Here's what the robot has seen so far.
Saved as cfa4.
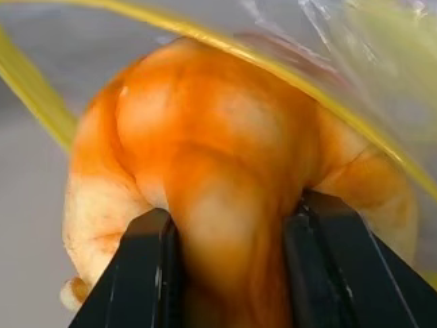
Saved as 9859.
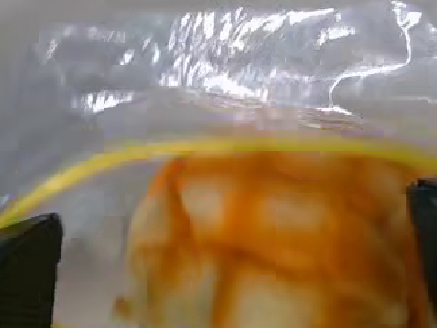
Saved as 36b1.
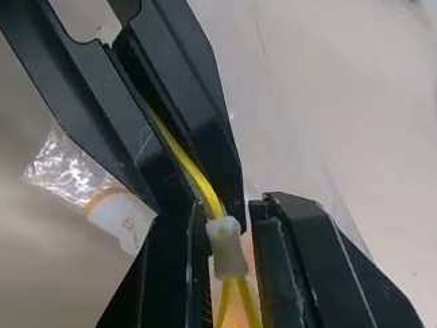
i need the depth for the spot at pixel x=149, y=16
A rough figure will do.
Roughly 4 in

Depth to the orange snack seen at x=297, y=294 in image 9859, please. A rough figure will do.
Roughly 4 in

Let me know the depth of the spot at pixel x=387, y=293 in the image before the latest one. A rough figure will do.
Roughly 4 in

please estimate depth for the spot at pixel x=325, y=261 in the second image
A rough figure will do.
Roughly 4 in

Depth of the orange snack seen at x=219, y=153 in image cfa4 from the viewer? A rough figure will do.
Roughly 3 in

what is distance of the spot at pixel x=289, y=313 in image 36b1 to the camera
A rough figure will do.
Roughly 3 in

